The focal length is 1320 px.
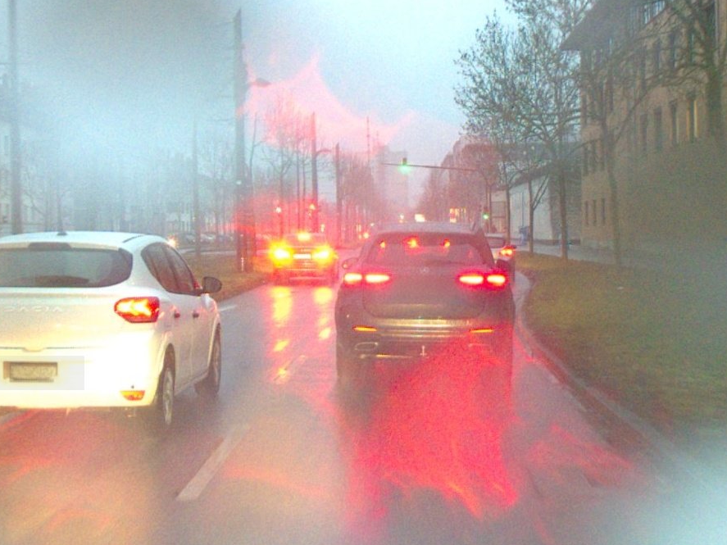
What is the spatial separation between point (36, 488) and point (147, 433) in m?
0.78

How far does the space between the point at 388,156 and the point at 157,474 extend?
15.6 ft

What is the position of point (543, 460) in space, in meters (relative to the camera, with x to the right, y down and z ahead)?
(1.74, 1.72, 12.73)

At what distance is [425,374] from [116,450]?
14.7ft

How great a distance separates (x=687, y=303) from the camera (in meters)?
23.4

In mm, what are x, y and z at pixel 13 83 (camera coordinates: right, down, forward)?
(-4660, -2408, 17888)

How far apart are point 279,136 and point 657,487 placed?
5604 centimetres

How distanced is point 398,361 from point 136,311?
4.29 meters

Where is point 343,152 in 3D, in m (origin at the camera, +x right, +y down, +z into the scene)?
(-0.20, -1.13, 12.98)

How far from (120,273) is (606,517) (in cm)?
379

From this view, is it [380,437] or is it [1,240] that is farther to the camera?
[380,437]

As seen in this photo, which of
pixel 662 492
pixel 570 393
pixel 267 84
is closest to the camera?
pixel 662 492

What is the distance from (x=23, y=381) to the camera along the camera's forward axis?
8920 millimetres

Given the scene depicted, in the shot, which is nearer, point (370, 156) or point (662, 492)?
point (662, 492)

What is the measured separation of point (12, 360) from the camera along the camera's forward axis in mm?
8966

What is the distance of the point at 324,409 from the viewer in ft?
41.9

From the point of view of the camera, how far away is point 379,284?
42.3 ft

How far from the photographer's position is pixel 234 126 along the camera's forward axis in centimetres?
3848

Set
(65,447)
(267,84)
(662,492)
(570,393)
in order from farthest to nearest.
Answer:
(267,84) → (570,393) → (65,447) → (662,492)

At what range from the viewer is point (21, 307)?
900 cm

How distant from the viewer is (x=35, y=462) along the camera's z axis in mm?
8912

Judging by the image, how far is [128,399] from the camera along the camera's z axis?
9.02m

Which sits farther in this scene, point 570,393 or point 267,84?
point 267,84
